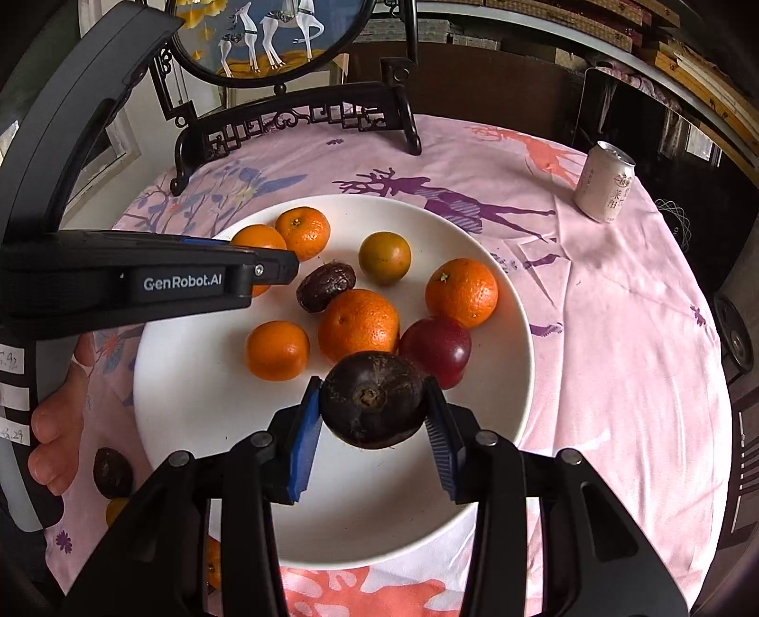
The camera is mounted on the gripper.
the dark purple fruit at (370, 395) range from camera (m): 0.101
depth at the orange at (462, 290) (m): 0.156
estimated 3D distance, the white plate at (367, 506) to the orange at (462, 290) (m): 0.126
